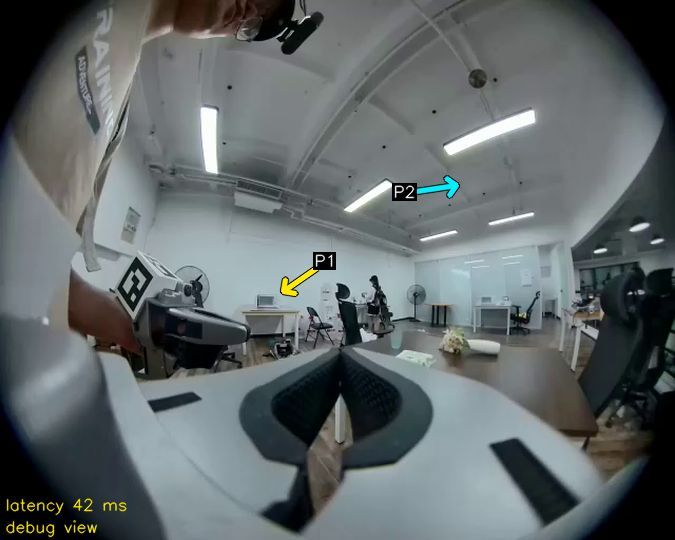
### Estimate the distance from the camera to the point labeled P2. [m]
3.24 m.

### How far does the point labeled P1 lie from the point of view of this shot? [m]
3.62 m.

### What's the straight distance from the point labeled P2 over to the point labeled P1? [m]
5.09 m.

